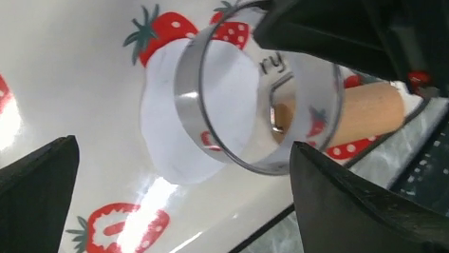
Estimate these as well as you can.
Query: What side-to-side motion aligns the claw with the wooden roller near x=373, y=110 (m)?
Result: 0.134 m to the right
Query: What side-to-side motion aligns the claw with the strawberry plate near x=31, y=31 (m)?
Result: 0.104 m to the left
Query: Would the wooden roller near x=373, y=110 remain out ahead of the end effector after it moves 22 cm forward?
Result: no
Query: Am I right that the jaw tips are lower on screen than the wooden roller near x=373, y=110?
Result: yes
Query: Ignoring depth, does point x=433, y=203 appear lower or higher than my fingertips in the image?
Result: lower
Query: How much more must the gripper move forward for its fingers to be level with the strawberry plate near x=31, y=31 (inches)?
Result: about 4.7 in
